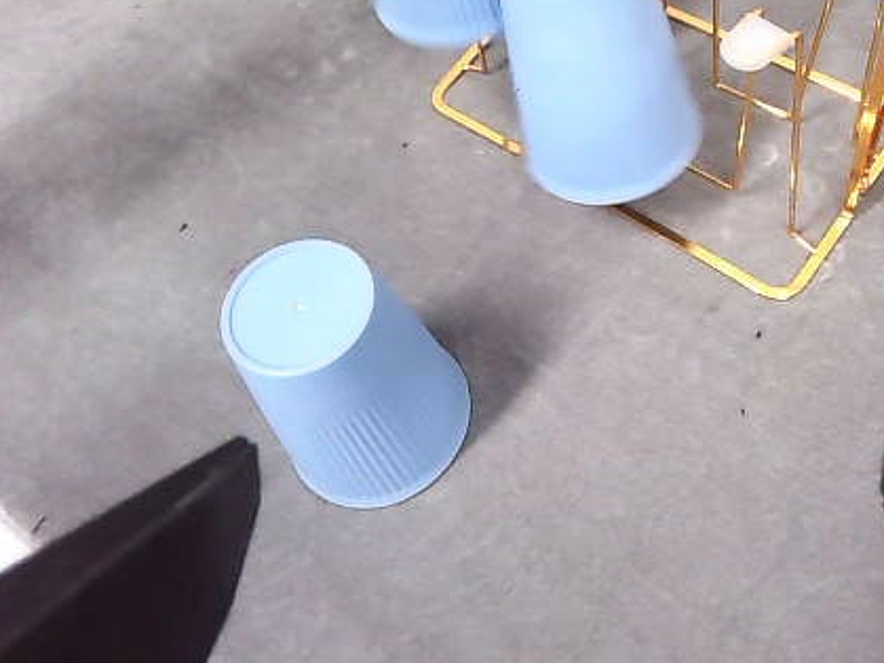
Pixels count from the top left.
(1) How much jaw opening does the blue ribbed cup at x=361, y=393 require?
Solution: 66 millimeters
